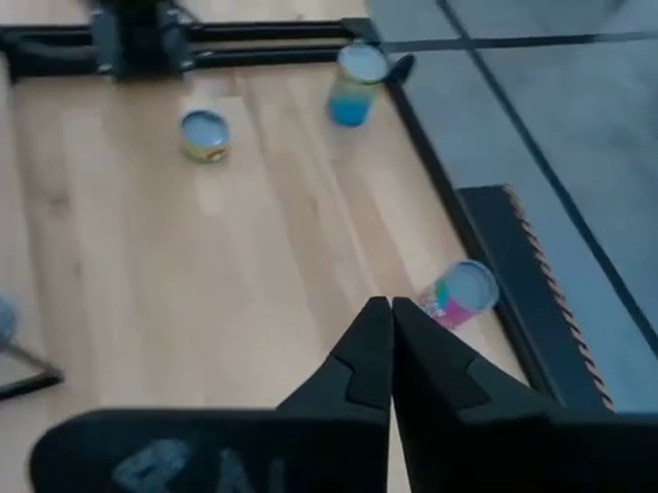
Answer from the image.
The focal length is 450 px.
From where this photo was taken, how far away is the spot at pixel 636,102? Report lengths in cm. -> 240.9
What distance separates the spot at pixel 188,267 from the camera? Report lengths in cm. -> 52.7
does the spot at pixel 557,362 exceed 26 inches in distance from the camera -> Yes
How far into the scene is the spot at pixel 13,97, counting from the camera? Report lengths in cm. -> 57.1
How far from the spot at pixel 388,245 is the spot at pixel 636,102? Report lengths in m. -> 2.577
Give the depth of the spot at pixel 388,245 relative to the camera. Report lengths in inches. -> 23.7
